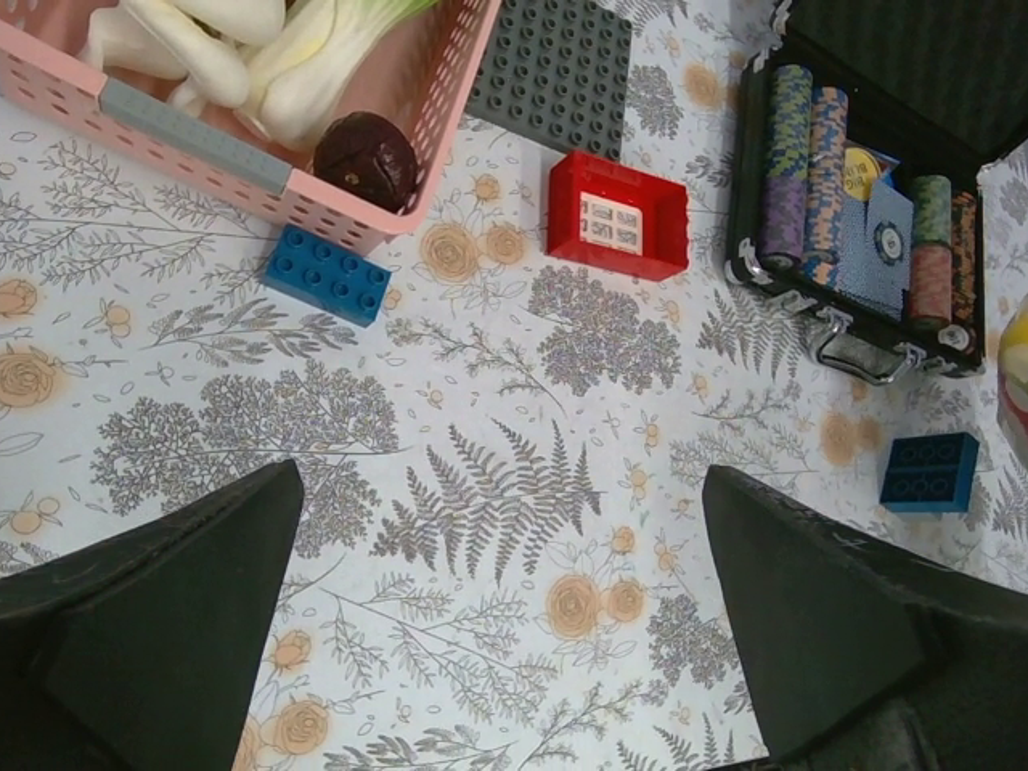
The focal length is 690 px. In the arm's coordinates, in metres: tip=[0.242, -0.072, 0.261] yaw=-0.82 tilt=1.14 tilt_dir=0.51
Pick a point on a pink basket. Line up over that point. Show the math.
Pink basket: at (413, 79)
Spot straight below the gripper: (289, 512)
Error right in the image ≈ 0.058 m
Error up in the image ≈ 0.275 m
Image right, in the arm's axes = (cos(yaw), sin(yaw)) = (cos(-0.82), sin(-0.82)) = (0.682, -0.731)
Image up, in the arm's axes = (-sin(yaw), cos(yaw)) = (0.731, 0.682)
Move = error right × image right + error up × image up = 0.058 × (0.682, -0.731) + 0.275 × (0.731, 0.682) = (0.241, 0.145) m
Goal = tip + move = (0.242, -0.072) + (0.241, 0.145) = (0.483, 0.073) m
Distance to move = √(0.241² + 0.145²) = 0.281 m
Already lined up (within 0.02 m)? 0.281 ≥ 0.02, so no
